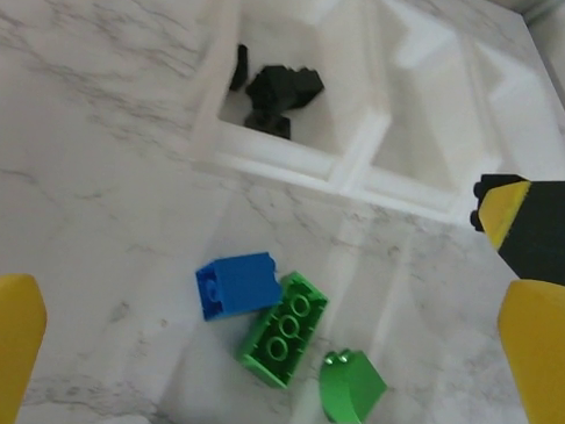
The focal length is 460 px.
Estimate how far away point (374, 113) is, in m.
0.319
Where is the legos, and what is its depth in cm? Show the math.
Pixel: (284, 330)
Edges: (259, 375), (307, 280)
Size in the image = √((307 - 259)² + (375 - 280)²) = 106 px
Actual size ≈ 6.6 cm
Distance = focal length × actual size / size in the image = 460 × 6.6 / 106 = 28.6 cm
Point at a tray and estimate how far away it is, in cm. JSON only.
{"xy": [362, 144], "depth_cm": 32.6}
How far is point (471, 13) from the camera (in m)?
0.653
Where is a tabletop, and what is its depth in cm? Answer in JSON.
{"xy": [36, 138], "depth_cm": 27.6}
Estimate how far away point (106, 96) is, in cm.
31.1
